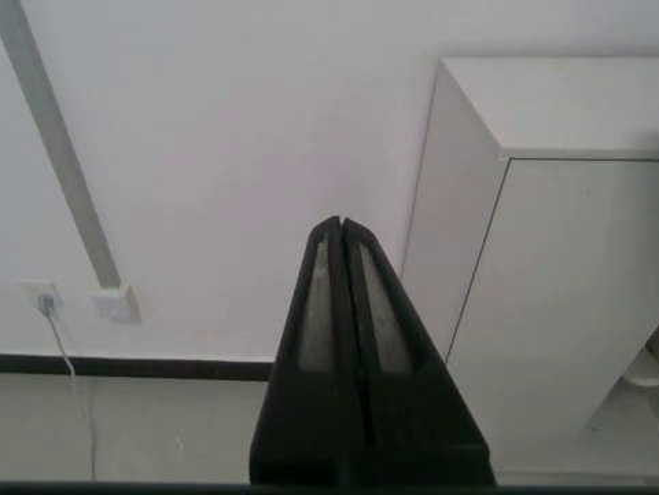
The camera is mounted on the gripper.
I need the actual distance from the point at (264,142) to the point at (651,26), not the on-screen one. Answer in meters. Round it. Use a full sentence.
The estimated distance from the point at (651,26) to the point at (264,142) is 0.58 m.

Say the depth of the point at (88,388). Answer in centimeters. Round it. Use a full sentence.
The point at (88,388) has a depth from the camera of 110 cm.

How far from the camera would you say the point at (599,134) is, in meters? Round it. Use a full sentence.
Relative to the camera, the point at (599,134) sits at a depth of 0.46 m.

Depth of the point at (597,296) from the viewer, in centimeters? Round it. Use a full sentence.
The depth of the point at (597,296) is 56 cm.

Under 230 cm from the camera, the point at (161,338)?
Yes.

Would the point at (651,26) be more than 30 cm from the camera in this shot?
Yes.

